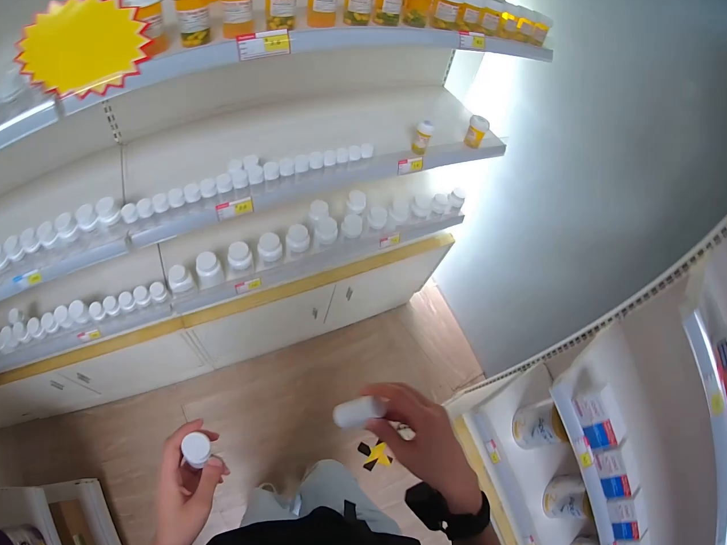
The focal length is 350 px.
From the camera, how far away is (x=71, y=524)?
608mm

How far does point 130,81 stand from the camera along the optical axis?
0.29 meters

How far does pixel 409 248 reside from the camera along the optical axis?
1.11 meters

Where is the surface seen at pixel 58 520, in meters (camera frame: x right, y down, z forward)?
(-0.920, 0.828, 0.579)

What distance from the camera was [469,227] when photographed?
1.47m

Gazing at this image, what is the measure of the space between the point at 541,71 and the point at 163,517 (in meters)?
1.47

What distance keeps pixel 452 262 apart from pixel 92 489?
1.82 m

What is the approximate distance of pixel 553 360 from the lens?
35.50 inches

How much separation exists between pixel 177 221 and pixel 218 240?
295mm

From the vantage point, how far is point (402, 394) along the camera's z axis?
314 millimetres

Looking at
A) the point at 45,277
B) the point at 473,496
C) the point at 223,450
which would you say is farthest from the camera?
the point at 223,450

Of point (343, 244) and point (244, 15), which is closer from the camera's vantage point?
point (244, 15)

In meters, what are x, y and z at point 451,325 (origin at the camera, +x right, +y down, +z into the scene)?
(0.437, 0.252, 1.675)

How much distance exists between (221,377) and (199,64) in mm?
1275

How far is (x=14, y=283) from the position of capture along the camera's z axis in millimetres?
395

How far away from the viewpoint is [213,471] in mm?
271

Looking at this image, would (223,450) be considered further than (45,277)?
Yes

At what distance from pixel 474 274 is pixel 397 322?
476mm

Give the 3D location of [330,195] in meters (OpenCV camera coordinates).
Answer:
(-0.090, -0.217, 0.978)

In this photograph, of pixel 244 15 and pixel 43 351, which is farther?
pixel 43 351

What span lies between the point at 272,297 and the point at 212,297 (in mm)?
186

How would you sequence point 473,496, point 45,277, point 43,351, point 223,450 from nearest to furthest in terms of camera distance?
1. point 473,496
2. point 45,277
3. point 43,351
4. point 223,450

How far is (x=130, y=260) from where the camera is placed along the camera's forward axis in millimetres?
758
